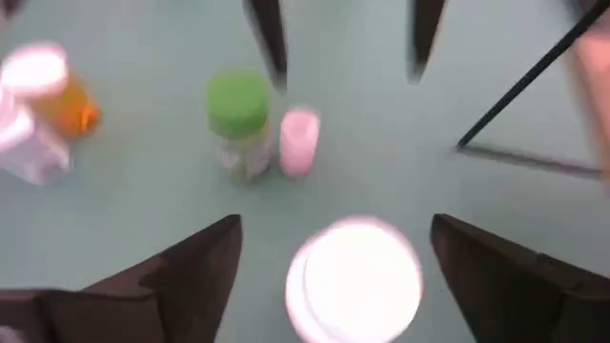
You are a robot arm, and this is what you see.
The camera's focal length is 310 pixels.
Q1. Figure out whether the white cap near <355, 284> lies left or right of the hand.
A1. Horizontally, the white cap near <355, 284> is offset from the gripper to the right.

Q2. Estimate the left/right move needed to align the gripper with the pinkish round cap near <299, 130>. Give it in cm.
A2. The off-center distance of the pinkish round cap near <299, 130> from the gripper centerline is 1.6cm to the left.

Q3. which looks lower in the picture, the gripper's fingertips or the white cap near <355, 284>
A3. The white cap near <355, 284> is lower in the picture.

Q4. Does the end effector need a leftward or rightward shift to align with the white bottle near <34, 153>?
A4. Relative to the end effector, the white bottle near <34, 153> falls on the left.

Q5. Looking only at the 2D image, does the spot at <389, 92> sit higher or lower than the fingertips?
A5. In the 2D image, the spot at <389, 92> appears higher than the fingertips.

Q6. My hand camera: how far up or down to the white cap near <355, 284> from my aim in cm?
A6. On the wrist cam picture, the white cap near <355, 284> is away from where the fingers aim, vertically, by 3.5cm down.

